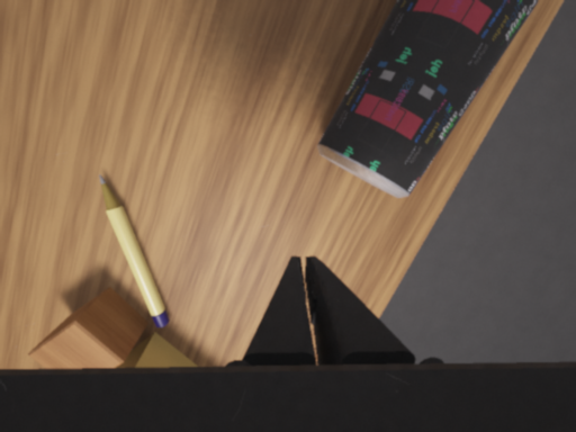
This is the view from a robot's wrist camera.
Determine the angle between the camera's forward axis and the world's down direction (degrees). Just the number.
18
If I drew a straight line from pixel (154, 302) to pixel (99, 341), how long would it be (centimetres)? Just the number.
4.2
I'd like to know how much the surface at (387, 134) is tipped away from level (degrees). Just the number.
17
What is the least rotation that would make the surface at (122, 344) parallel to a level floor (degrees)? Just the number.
90
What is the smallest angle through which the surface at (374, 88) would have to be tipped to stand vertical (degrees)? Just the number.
39
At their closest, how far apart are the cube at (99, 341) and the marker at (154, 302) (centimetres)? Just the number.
0.8
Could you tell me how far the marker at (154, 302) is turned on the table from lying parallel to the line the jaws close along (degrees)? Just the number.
77
